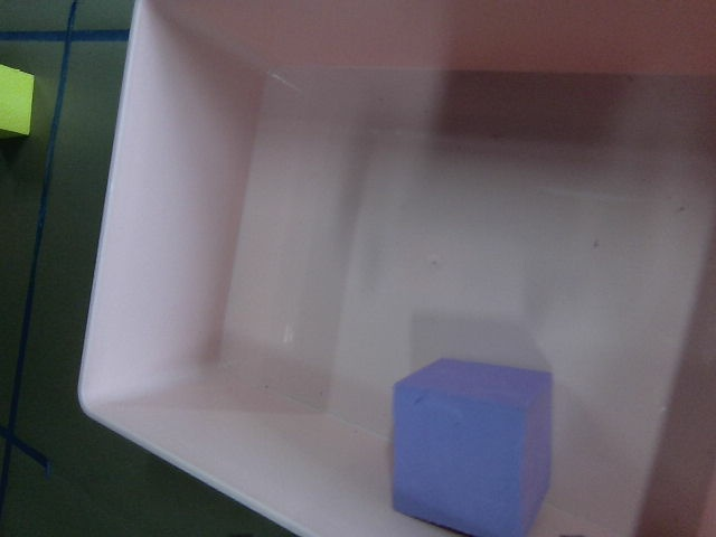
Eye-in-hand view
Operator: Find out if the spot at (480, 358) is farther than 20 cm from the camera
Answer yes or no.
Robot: yes
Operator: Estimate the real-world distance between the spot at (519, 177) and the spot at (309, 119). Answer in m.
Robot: 0.144 m
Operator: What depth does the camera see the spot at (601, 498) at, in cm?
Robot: 25.3 cm
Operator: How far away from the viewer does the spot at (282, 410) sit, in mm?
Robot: 330 mm
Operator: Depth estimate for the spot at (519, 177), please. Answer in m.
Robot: 0.275 m
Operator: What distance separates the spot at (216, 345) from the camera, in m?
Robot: 0.369 m
